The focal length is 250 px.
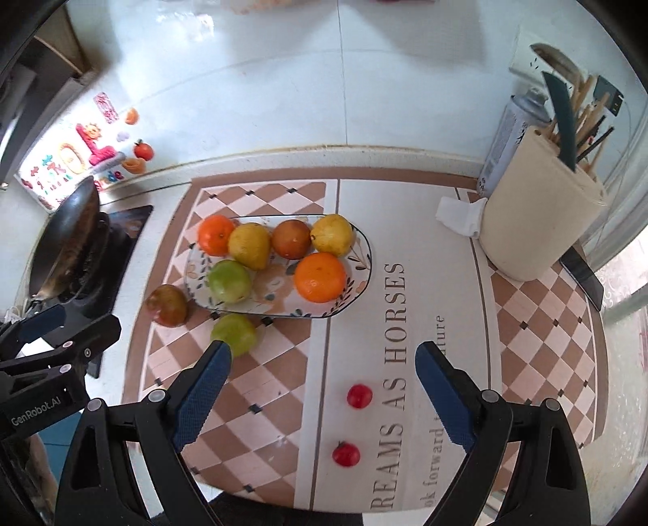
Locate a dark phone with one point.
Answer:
(583,275)

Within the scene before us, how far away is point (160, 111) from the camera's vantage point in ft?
1.084

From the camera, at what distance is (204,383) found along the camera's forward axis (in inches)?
3.27

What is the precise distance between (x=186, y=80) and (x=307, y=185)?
0.310 meters

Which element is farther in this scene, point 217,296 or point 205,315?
point 205,315

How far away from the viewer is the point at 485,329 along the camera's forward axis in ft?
0.979

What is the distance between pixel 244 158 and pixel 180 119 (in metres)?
0.162

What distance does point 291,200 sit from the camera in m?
0.434

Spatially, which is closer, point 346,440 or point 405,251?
point 346,440

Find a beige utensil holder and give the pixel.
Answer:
[539, 227]

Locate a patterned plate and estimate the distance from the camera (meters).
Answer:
[361,283], 0.322 meters

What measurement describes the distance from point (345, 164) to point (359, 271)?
23.9 centimetres

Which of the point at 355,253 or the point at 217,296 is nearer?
the point at 217,296

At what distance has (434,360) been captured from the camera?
9.1 centimetres

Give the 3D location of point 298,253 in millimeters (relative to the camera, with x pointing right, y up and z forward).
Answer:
(-31, 29, 336)

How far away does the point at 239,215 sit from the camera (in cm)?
43.1

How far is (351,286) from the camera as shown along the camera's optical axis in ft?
1.088

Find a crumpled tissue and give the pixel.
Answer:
(458, 215)

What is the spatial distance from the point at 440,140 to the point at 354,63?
0.212 metres

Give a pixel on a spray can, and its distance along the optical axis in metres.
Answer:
(506, 138), 0.274 metres

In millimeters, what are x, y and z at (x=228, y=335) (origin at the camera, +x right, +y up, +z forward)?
(-113, -73, 283)

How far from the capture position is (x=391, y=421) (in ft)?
0.865

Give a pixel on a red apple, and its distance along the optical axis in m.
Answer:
[167, 306], 0.309 m
